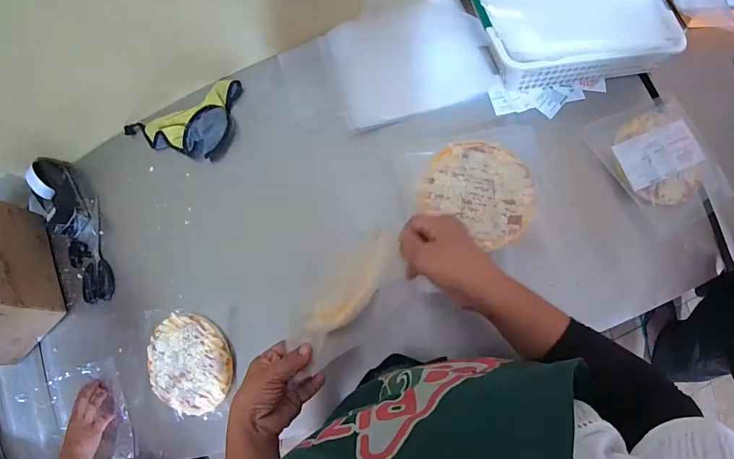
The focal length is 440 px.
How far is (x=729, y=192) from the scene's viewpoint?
1.690 feet

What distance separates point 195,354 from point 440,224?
0.414m

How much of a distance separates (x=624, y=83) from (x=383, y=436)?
66.1 cm

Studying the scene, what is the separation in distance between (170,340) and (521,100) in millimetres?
645

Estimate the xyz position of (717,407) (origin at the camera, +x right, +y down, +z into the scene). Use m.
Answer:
(1.131, 0.575, 1.017)

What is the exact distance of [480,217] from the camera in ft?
1.809

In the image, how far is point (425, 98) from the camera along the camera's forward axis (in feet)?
2.103

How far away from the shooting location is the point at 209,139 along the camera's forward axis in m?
0.677

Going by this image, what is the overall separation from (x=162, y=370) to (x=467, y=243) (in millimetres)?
498

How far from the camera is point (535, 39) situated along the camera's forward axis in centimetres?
53.6

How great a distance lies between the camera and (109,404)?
627mm

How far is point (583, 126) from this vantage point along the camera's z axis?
594 mm

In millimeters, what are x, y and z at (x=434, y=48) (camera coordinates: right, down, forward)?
(100, -288, 654)

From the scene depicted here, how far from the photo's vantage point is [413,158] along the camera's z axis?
2.016 feet

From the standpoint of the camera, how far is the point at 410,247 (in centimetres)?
41.3

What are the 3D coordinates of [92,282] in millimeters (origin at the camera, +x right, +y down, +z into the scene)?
(-502, 89, 690)

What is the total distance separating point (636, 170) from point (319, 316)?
47.5cm

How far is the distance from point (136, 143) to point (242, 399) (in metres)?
0.544
